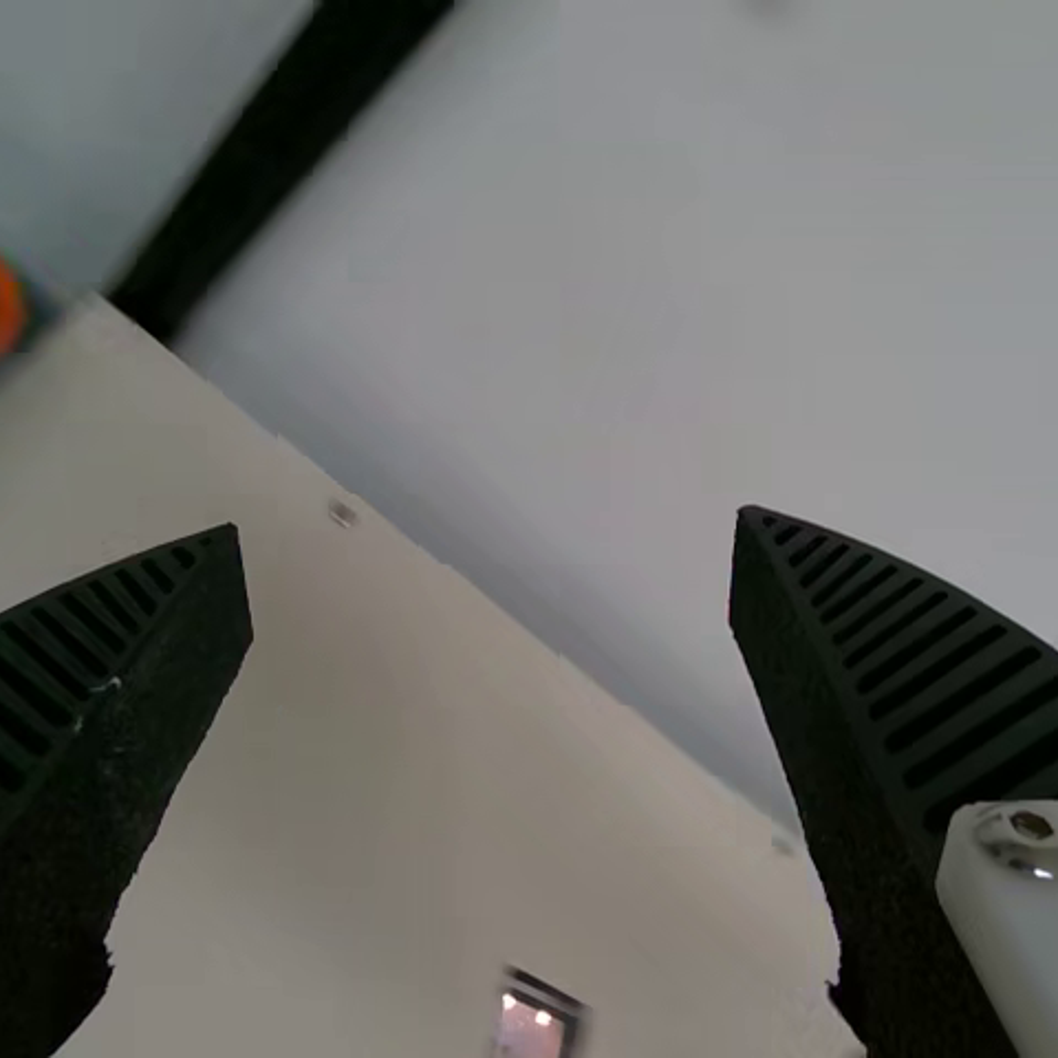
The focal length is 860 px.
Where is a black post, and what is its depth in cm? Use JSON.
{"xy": [274, 168], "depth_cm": 45.9}
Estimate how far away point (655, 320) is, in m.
0.50
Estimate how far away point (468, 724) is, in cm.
54.8
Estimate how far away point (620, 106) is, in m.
0.42
